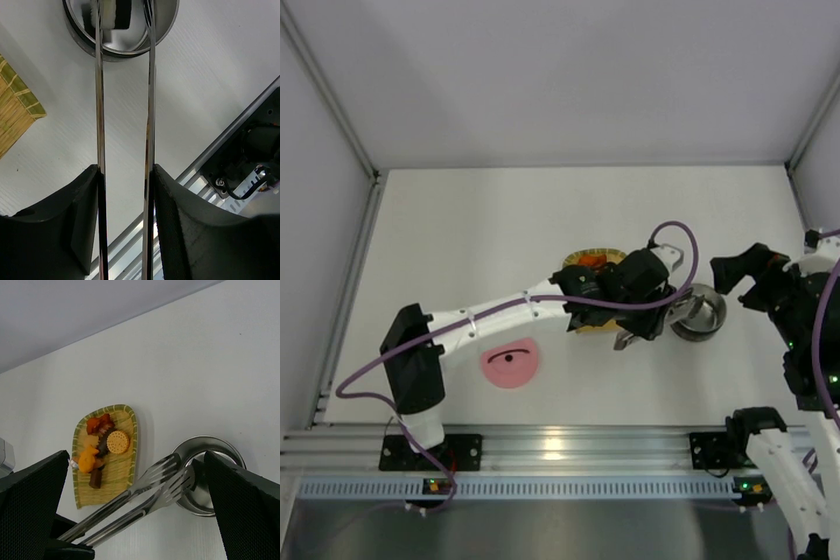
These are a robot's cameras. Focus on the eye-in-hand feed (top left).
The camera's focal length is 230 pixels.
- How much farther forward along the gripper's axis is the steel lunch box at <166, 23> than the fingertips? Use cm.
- 17.4 centimetres.
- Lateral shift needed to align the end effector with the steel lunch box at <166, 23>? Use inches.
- Right 1.7 inches.
